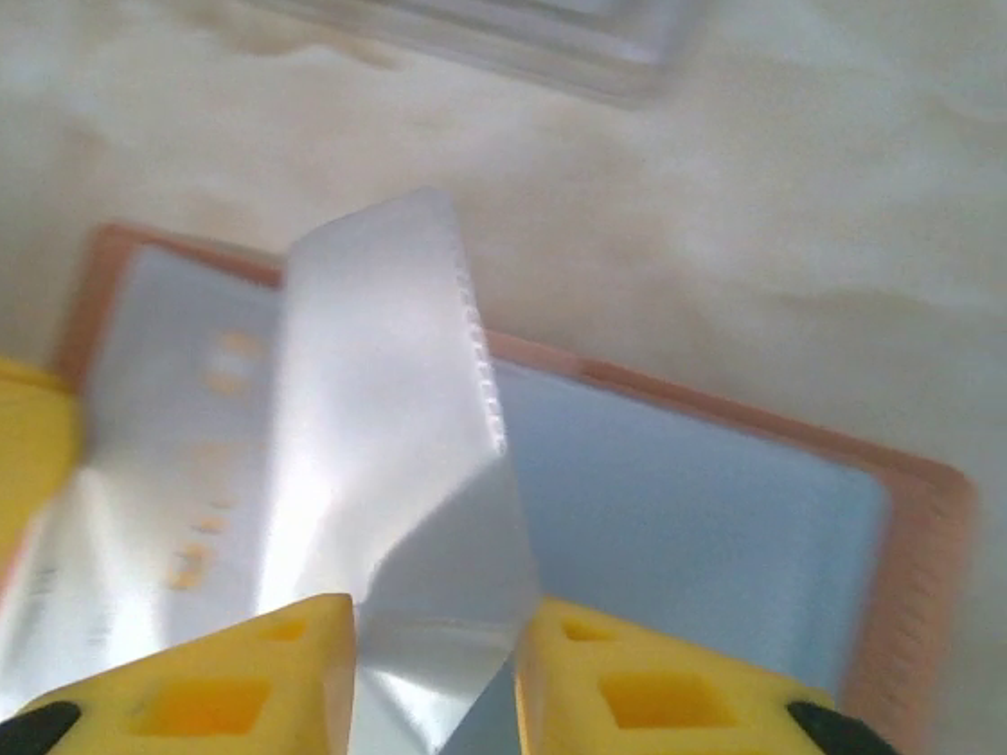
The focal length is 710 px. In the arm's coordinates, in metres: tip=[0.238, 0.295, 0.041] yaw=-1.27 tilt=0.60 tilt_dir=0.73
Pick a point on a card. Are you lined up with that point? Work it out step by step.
Card: at (189, 462)
Spot straight below the gripper: (453, 613)
Offset right in the picture ~ -0.058 m
Offset up in the picture ~ 0.020 m
Picture right, in the arm's axes = (cos(yaw), sin(yaw)) = (cos(-1.27), sin(-1.27)) = (0.296, -0.955)
Picture up, in the arm's axes = (-sin(yaw), cos(yaw)) = (0.955, 0.296)
Move = offset right * picture right + offset up * picture up = -0.058 * (0.296, -0.955) + 0.020 * (0.955, 0.296) = (0.002, 0.061) m
Target = tip + move = (0.238, 0.295) + (0.002, 0.061) = (0.240, 0.356) m
Length of the move = sqrt(0.002**2 + 0.061**2) = 0.061 m
Lined up (within 0.02 m)? 0.061 >= 0.02, so no
